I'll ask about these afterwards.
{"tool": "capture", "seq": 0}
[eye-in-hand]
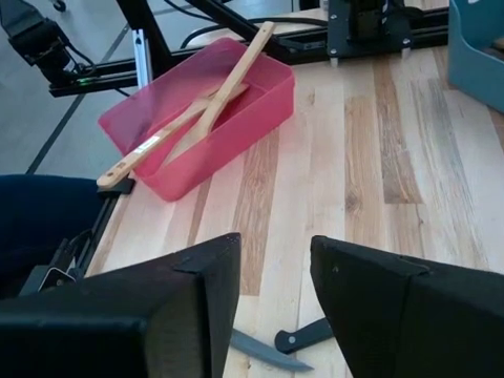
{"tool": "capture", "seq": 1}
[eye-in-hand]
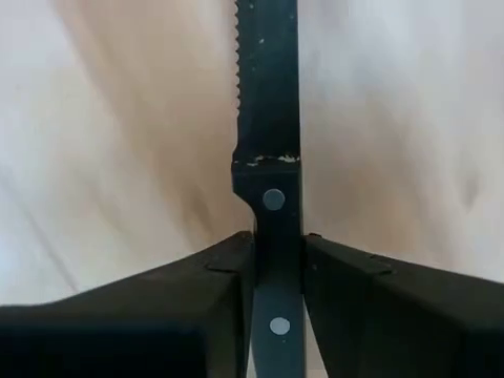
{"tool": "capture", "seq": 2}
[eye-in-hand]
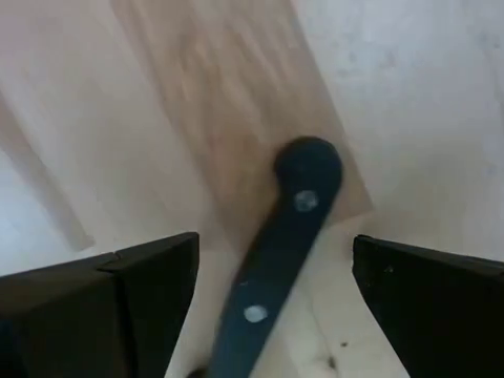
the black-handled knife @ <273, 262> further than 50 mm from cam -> Yes
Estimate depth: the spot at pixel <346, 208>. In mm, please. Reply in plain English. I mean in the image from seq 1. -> 112 mm from the camera.
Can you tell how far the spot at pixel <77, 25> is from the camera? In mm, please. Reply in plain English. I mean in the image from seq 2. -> Roughly 95 mm.
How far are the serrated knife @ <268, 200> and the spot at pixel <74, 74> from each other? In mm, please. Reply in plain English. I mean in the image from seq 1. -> About 71 mm.
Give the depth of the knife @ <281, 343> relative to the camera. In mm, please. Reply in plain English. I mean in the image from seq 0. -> 316 mm or so.
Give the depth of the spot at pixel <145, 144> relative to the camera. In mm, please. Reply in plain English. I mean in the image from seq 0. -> Around 444 mm.
